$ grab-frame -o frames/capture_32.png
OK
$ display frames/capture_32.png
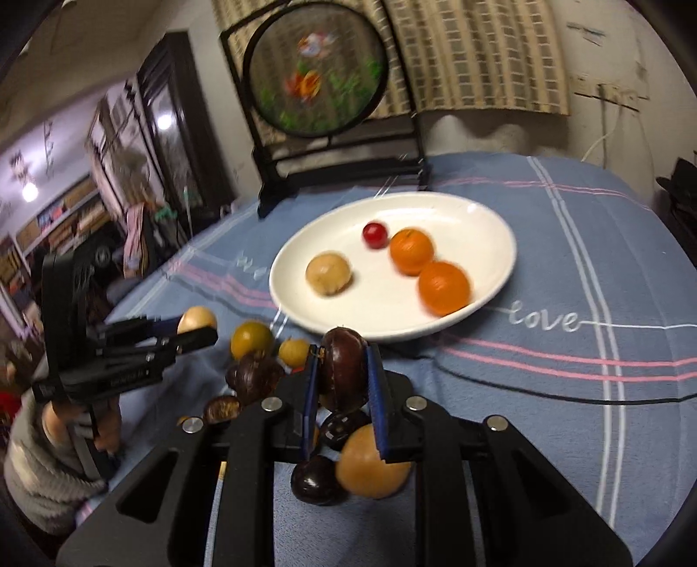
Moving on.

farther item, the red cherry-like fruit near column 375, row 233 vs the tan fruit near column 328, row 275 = red cherry-like fruit
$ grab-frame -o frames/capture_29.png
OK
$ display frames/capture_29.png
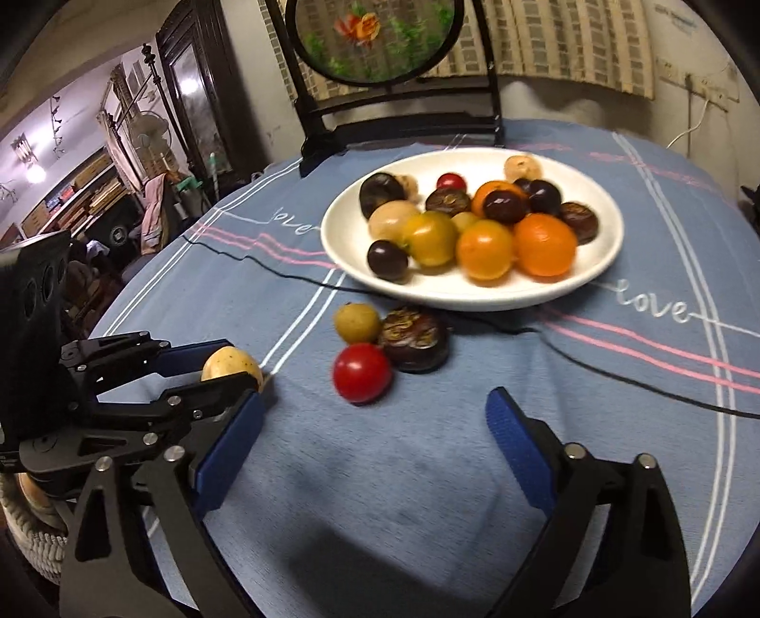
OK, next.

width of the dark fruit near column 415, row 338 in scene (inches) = 1.5
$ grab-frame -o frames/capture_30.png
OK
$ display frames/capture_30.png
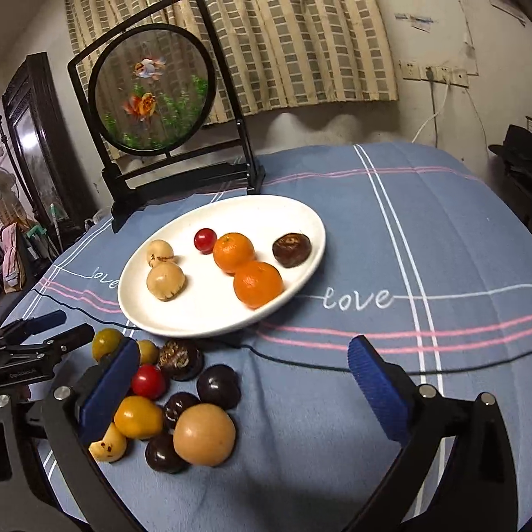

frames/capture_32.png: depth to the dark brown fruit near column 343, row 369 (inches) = 4.3
